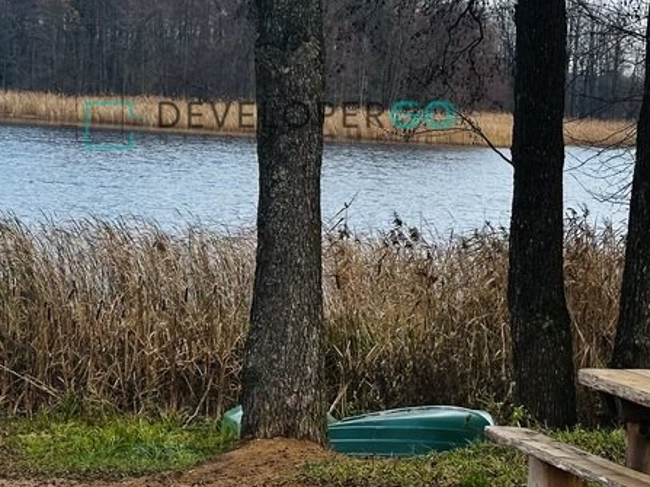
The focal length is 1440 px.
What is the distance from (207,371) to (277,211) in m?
2.92

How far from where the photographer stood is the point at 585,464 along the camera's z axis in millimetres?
5331

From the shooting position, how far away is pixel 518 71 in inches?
350

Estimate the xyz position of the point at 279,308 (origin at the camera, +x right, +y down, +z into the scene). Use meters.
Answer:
(-0.24, 0.34, 7.66)

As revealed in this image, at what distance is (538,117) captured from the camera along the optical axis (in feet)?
29.0

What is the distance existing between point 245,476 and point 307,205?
4.81 ft

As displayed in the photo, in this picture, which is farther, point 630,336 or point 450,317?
point 450,317

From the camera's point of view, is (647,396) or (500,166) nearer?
(647,396)

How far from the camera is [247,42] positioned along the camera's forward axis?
4807cm

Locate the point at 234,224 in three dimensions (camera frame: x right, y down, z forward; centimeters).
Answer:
(-120, -25, 1917)

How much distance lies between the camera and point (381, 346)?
1045cm

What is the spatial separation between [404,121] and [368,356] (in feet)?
12.2

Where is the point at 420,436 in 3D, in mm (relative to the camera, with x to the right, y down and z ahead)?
(559, 1126, 8603)

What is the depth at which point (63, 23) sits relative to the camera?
53644 mm

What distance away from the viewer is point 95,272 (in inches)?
423

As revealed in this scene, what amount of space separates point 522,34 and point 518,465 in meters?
3.16

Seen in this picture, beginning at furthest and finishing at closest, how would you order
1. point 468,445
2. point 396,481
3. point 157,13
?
point 157,13, point 468,445, point 396,481

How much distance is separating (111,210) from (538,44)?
14.1 metres

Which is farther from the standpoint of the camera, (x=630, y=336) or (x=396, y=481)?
(x=630, y=336)

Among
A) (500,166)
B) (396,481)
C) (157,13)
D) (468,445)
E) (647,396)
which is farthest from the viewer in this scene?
(157,13)

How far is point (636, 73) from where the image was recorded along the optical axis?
12119 millimetres

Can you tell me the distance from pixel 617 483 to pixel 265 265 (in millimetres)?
2973

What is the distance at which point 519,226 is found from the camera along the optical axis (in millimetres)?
8943
